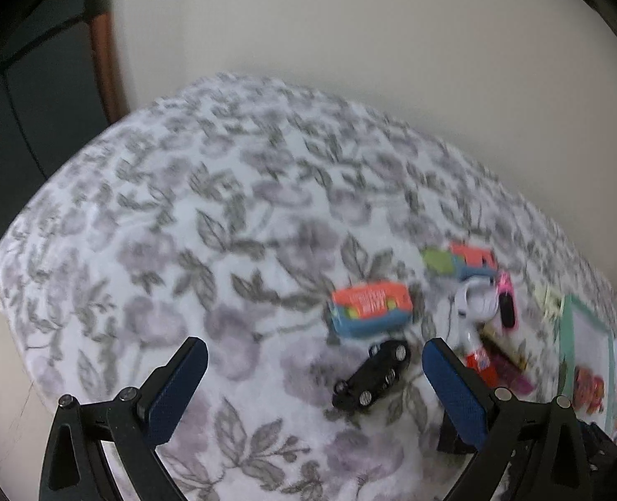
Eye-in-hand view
the point at (317,165) z distance from camera ... 331 mm
farther of the point at (425,412) and the point at (209,250) ... the point at (209,250)
the point at (294,267) range from camera ... 239 mm
